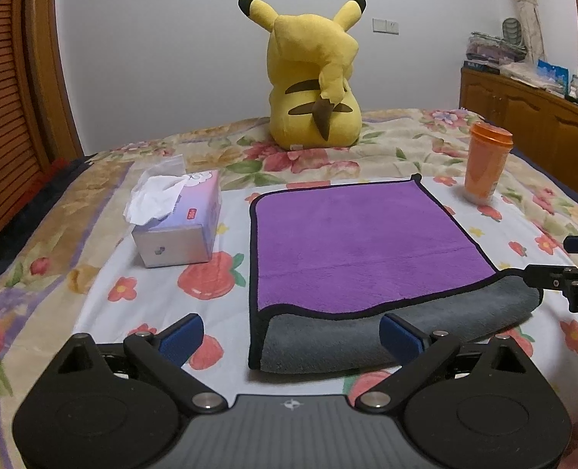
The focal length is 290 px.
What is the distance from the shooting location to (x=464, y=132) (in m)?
0.820

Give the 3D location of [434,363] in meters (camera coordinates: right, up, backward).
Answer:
(0.044, -0.038, -0.072)

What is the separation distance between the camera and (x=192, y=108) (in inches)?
58.53

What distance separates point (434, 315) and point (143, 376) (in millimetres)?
237

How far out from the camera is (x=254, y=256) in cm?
33.4

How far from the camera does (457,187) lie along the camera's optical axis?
471mm

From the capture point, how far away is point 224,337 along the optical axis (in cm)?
24.6

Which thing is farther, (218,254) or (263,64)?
(263,64)

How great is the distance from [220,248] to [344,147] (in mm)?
434

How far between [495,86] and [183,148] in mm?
1715

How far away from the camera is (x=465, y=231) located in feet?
1.155

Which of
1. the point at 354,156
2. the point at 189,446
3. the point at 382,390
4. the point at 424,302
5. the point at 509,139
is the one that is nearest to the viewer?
the point at 189,446

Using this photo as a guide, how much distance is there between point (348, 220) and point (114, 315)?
31.8 centimetres

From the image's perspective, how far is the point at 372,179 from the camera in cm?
52.8

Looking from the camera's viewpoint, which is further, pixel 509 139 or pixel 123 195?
pixel 123 195

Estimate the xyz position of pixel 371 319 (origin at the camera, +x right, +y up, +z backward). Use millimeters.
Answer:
(73, -74, -235)

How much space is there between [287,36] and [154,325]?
608 millimetres

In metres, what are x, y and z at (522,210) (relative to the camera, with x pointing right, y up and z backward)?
(0.469, 0.057, -0.430)

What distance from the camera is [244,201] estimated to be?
45.1 cm

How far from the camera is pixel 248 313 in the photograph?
26.7cm

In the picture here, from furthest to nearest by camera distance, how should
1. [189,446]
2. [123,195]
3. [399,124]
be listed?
1. [399,124]
2. [123,195]
3. [189,446]

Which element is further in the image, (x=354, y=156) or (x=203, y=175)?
(x=354, y=156)

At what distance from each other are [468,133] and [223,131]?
0.841m
